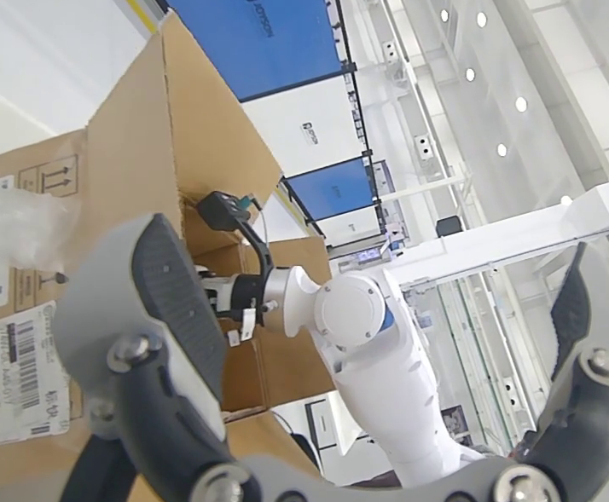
Tell me if pixel x=542, y=271 is farther away than pixel x=594, y=122. Yes.
Which sits closer to the camera, pixel x=205, y=212 or pixel x=52, y=377, in this frame? Pixel x=52, y=377 is closest.
distance from camera to pixel x=47, y=457? 27.2 cm, roughly.
the depth at pixel x=223, y=308? Depth: 46.2 cm.
What depth would a depth sensor at the camera report for pixel x=322, y=128? Depth: 371.8 cm.
